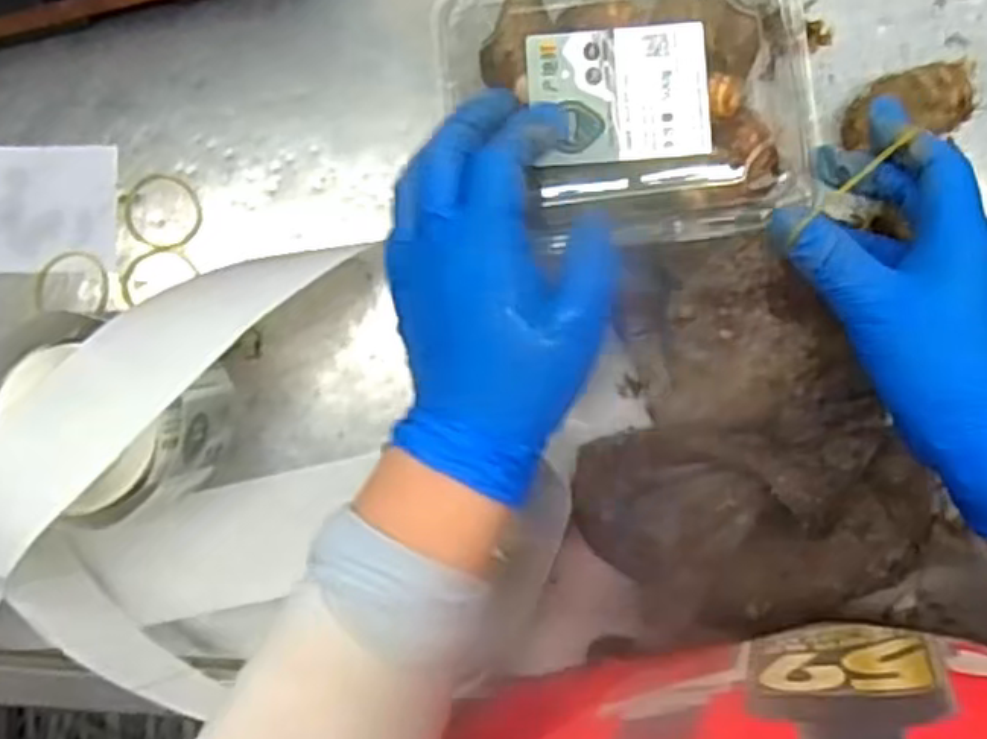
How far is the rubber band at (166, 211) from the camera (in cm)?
52.8
